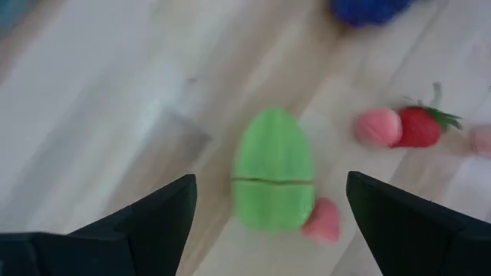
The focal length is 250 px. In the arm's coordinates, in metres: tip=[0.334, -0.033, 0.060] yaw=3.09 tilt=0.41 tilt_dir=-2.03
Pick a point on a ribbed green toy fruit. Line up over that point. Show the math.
Ribbed green toy fruit: at (273, 171)
Spot straight below the gripper: (254, 175)
Error right in the picture ≈ 0.010 m
Error up in the picture ≈ 0.003 m
Picture right, in the arm's axes = (cos(yaw), sin(yaw)) = (cos(3.09), sin(3.09)) = (-0.999, 0.052)
Picture up, in the arm's axes = (-sin(yaw), cos(yaw)) = (-0.052, -0.999)
Move = error right · picture right + error up · picture up = 0.010 · (-0.999, 0.052) + 0.003 · (-0.052, -0.999) = (-0.010, -0.002) m
Goal = tip + move = (0.334, -0.033) + (-0.010, -0.002) = (0.324, -0.035) m
Length of the move = √((-0.010)² + (-0.002)²) = 0.010 m
Lined up before the move (within 0.02 m)? 0.010 < 0.02, so yes
